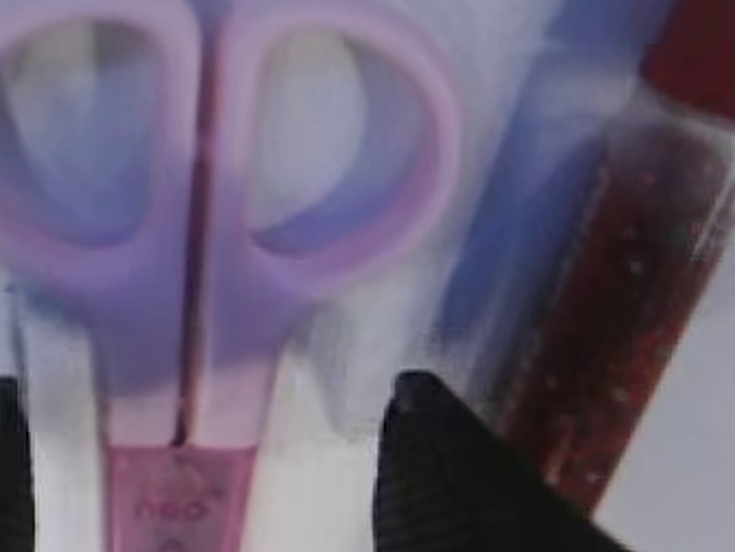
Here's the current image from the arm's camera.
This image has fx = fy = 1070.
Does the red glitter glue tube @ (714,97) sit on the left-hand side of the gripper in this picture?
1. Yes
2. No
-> 2. No
